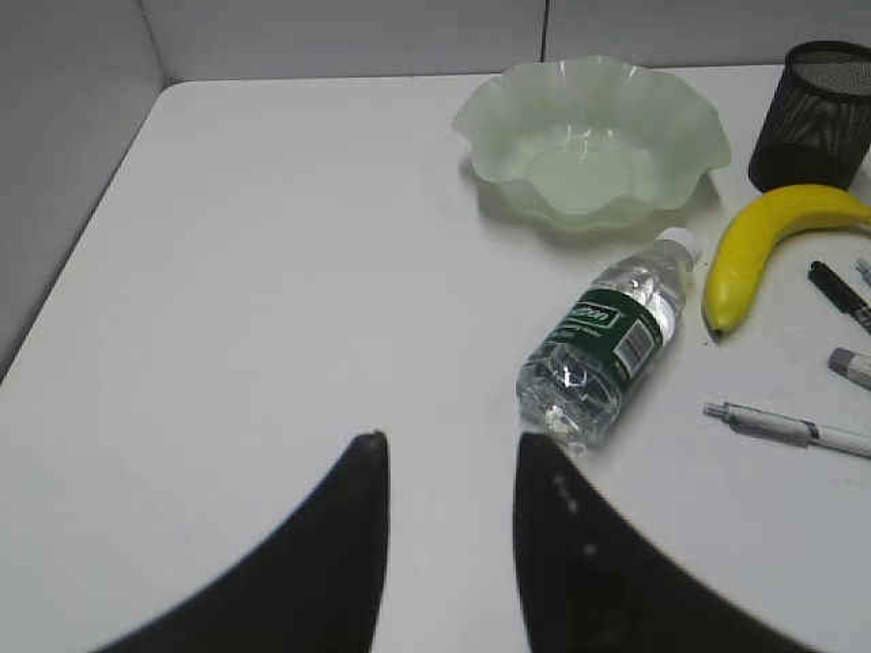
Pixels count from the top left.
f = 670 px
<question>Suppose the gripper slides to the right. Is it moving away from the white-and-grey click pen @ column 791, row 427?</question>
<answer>no</answer>
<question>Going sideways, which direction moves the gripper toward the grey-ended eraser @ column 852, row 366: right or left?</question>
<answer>right</answer>
